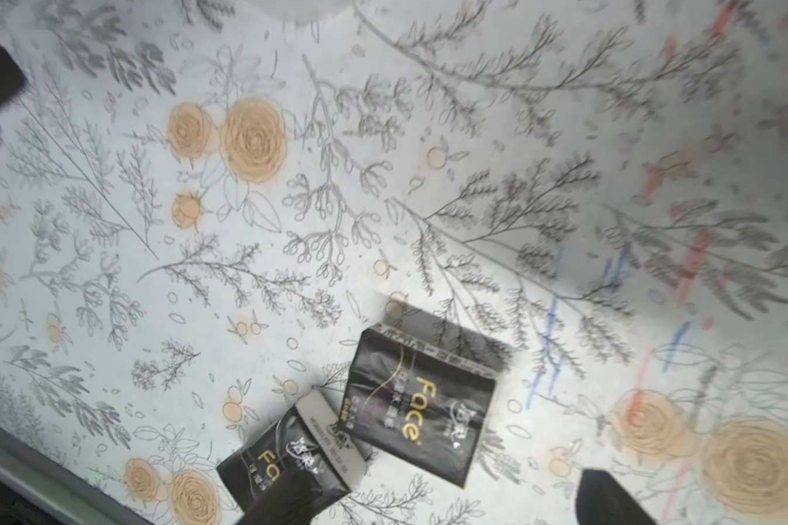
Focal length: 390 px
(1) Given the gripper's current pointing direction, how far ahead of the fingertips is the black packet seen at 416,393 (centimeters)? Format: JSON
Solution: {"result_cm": 6.3}
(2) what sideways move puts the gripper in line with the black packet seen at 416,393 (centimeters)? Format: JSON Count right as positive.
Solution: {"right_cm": -1.3}
